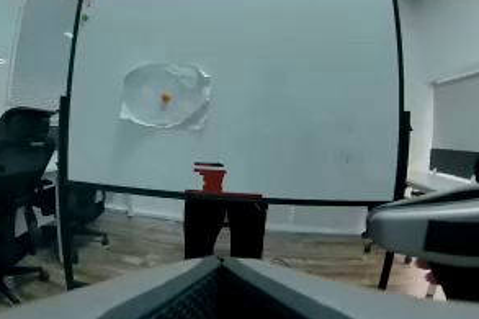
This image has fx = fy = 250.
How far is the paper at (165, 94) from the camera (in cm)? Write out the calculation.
True size ≈ 21.6 cm
Endpoints: (163, 128), (168, 64)
Size in the image = sqrt((168 - 163)^2 + (128 - 64)^2) = 64 px
Depth = focal length * true size / size in the image = 250 * 21.6 / 64 = 84.4 cm
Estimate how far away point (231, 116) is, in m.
0.789
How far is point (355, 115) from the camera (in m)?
0.755
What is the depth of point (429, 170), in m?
2.401
